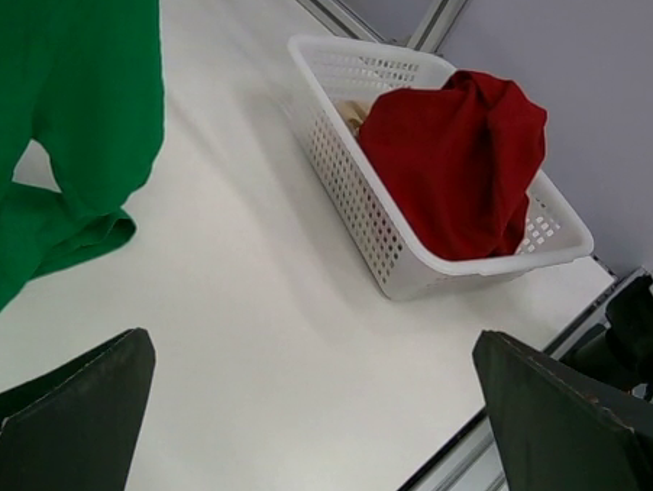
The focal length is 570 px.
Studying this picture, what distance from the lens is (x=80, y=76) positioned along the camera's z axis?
0.362 m

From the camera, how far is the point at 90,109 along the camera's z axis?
14.78 inches

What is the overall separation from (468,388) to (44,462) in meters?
0.505

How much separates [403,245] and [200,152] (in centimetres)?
25.0

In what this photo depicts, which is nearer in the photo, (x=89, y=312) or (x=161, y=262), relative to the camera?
(x=89, y=312)

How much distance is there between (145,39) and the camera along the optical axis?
0.364 meters

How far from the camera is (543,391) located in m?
0.105

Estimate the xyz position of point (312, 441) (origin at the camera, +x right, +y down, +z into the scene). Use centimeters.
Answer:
(-1.1, 15.5, 44.1)

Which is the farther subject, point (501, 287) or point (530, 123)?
point (501, 287)

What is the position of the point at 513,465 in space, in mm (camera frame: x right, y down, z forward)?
(41, 48, 121)

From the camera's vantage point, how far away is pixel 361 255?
610mm

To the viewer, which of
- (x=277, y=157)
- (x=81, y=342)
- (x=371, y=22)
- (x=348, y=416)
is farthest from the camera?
(x=371, y=22)

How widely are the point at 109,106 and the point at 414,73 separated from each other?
0.494 meters

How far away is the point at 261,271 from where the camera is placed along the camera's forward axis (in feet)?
1.764

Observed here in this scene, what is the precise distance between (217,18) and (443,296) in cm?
51.9

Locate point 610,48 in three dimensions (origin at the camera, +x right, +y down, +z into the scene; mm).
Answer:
(390, -271, 784)

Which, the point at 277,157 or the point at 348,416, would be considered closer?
the point at 348,416

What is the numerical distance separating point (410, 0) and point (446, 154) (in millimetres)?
574

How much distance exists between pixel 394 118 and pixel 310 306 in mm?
201

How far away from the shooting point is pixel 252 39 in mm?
822

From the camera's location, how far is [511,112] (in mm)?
503

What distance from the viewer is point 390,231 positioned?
0.535 m

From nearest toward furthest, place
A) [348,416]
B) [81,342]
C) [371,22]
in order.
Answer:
[81,342], [348,416], [371,22]
